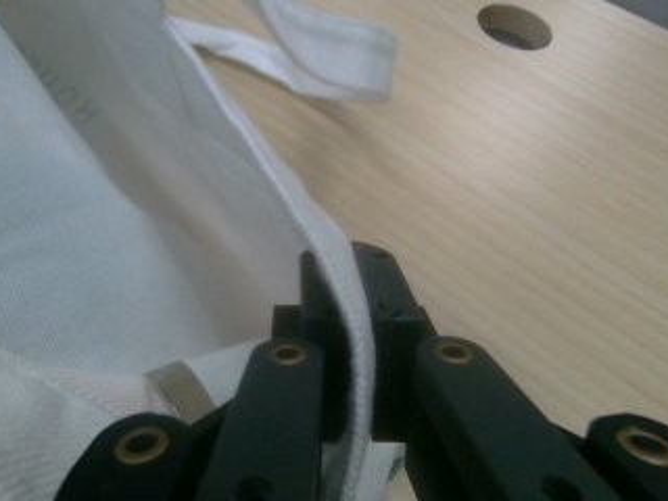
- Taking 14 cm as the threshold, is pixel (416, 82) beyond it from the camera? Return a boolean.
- True
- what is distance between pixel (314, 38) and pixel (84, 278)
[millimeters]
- Roughly 144 mm.
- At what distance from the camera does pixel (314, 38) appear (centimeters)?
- About 21 cm.
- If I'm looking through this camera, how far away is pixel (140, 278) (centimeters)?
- The camera is 17 cm from pixel (140, 278).
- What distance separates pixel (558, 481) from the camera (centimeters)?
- I'd estimate 5 cm.
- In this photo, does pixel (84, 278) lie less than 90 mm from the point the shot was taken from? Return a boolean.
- False
